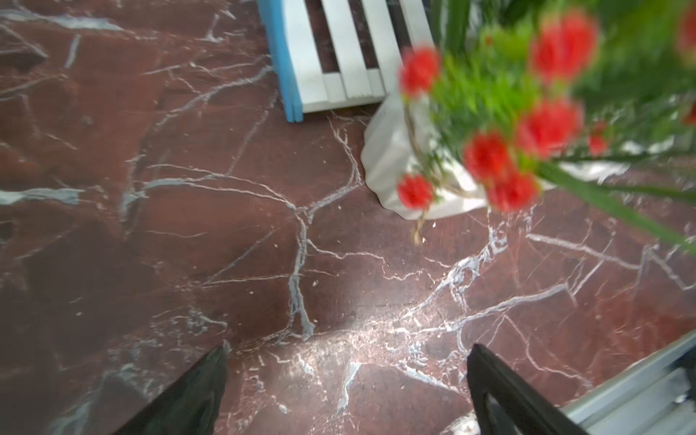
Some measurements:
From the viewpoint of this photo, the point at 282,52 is 16 centimeters away.
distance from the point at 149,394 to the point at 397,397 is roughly 16 centimeters
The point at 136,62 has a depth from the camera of 16 centimeters.
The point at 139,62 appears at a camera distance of 16 centimeters.
